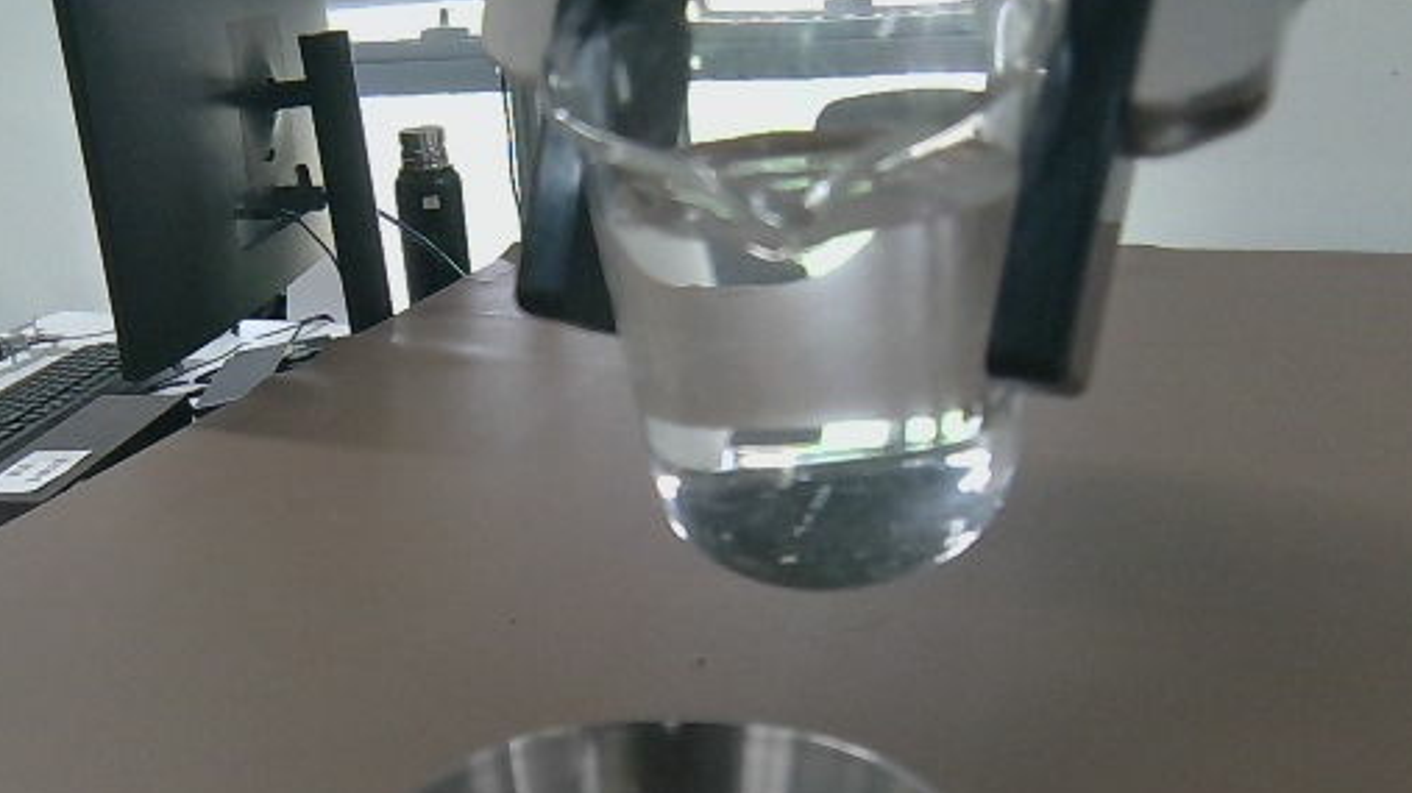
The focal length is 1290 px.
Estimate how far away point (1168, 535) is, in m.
0.633
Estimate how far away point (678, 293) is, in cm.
12.7
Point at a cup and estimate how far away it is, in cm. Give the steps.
Pixel: (792, 98)
Edges: (597, 226), (1002, 265)
Size in pixels = sqrt((1002 - 597)**2 + (265 - 226)**2) = 407 px
Actual size ~ 4.0 cm
Distance from the camera = focal length * actual size / size in pixels = 1290 * 4.0 / 407 = 12.7 cm
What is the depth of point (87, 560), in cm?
70.4
